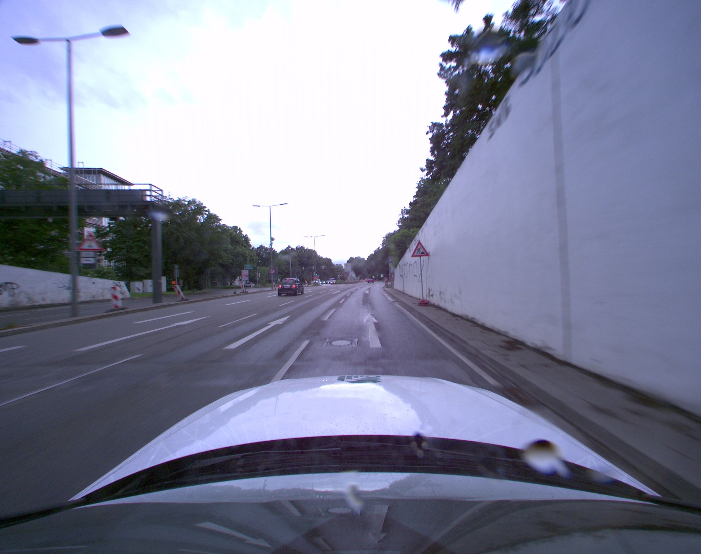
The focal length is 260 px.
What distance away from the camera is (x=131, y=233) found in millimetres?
34225

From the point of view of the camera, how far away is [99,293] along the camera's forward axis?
80.4 feet

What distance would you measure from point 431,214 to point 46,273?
28866 mm

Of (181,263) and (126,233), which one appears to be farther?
(181,263)

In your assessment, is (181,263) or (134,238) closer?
(134,238)

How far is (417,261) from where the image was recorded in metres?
15.2

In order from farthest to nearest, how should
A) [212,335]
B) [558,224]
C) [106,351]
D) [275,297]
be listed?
[275,297], [212,335], [106,351], [558,224]

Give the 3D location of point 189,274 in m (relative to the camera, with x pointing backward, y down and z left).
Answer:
(-40.14, -0.19, 25.45)

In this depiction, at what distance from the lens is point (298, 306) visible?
45.3ft

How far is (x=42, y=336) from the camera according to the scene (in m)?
7.14

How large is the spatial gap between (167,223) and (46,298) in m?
20.8

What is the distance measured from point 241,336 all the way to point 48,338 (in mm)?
5092

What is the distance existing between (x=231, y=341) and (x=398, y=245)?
15920mm

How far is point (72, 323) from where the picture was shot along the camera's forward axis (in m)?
9.03

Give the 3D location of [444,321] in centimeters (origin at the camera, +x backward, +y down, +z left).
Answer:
(-781, 135, -264)

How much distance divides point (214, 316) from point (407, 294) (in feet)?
39.2

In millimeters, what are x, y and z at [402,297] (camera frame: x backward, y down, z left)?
(-16173, 1356, -2909)

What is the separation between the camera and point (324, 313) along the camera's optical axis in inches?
435

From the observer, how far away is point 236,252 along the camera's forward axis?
219 ft

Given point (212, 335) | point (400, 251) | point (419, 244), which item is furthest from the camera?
point (400, 251)

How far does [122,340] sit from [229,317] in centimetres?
376

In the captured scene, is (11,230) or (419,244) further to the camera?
(11,230)

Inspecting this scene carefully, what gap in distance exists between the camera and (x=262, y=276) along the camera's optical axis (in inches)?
2437
